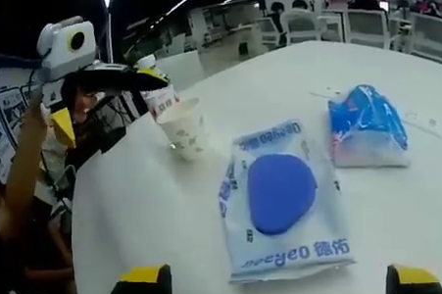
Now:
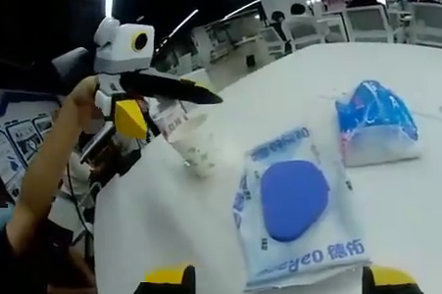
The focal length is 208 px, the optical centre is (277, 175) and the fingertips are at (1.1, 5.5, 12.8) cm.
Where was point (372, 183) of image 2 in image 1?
[360, 186]
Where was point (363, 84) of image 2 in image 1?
[358, 88]
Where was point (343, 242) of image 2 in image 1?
[329, 240]
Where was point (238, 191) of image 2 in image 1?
[224, 180]
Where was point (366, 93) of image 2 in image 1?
[360, 97]
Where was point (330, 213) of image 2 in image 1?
[317, 210]
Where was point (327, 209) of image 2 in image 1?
[314, 206]
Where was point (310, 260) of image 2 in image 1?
[296, 255]
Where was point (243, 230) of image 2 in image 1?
[228, 220]
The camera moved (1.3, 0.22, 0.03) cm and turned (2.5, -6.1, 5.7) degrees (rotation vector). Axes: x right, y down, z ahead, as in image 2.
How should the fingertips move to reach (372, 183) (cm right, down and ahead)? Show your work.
Match in image 1: (360, 186)
Lens distortion: too large to triangulate
Depth by eye ≈ 21.4 cm
Right of the camera ≈ 10.6 cm
Down from the camera ≈ 0.9 cm
Offset = (right, down, depth) - fingertips = (10.6, 0.9, 21.4) - (1.1, 5.5, 12.8) = (9.5, -4.6, 8.6) cm
Would the fingertips close on that exact spot? no
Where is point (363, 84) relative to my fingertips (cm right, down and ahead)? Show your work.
Match in image 1: (358, 88)
Lens distortion: too large to triangulate
Depth by eye ≈ 27.2 cm
Right of the camera ≈ 12.8 cm
Down from the camera ≈ -13.7 cm
Offset = (right, down, depth) - fingertips = (12.8, -13.7, 27.2) - (1.1, 5.5, 12.8) = (11.7, -19.2, 14.4) cm
Would the fingertips close on that exact spot? no
